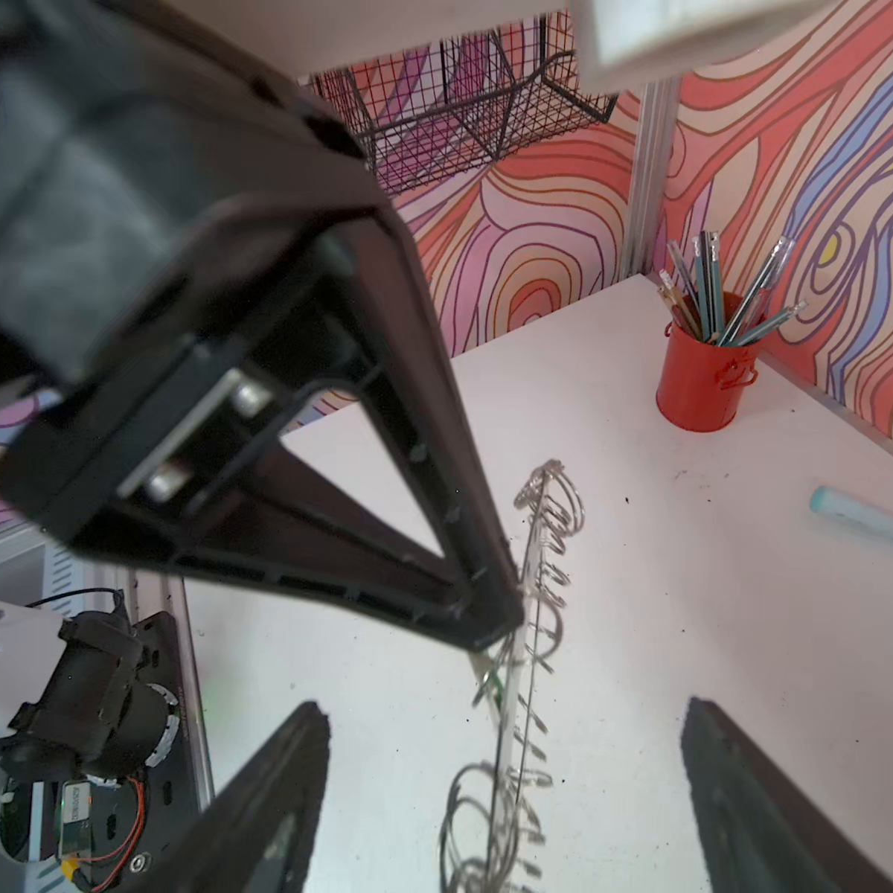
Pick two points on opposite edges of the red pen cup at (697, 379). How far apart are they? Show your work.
Actual size ≈ 8.5 cm
Edge pixels: (662, 371), (742, 391)
Size in pixels = √((742 − 662)² + (391 − 371)²) = 82 px
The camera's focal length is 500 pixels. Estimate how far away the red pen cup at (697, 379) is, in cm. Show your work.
Distance = focal length × actual size ÷ size in pixels = 500 × 8.5 ÷ 82 = 51.8 cm
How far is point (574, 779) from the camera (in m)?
0.377
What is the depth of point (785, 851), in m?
0.061
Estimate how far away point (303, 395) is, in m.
0.074
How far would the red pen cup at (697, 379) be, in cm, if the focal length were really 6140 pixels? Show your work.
Distance = focal length × actual size ÷ size in pixels = 6140 × 8.5 ÷ 82 = 636.5 cm
